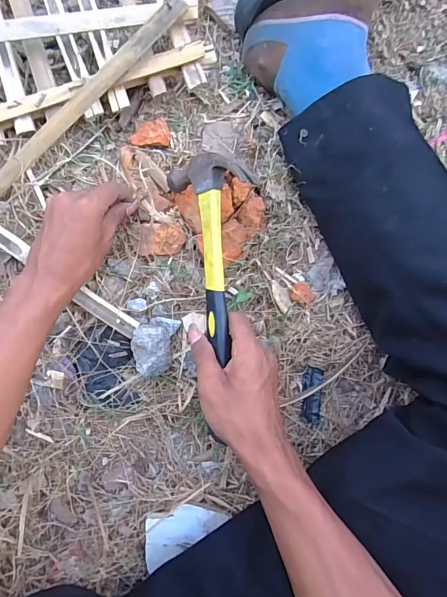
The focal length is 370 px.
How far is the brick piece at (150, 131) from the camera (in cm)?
42.8
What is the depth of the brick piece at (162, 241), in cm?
42.2
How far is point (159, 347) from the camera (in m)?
0.401
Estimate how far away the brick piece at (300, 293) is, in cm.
40.6
